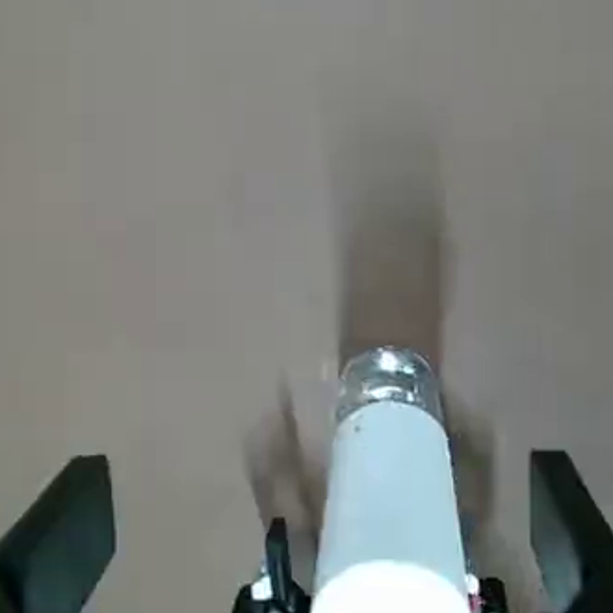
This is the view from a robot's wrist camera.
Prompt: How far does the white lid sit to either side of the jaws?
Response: About 14 mm to the right.

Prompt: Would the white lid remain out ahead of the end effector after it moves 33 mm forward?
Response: Yes.

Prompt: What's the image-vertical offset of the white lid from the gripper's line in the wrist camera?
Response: Moving 90 mm down aligns it.

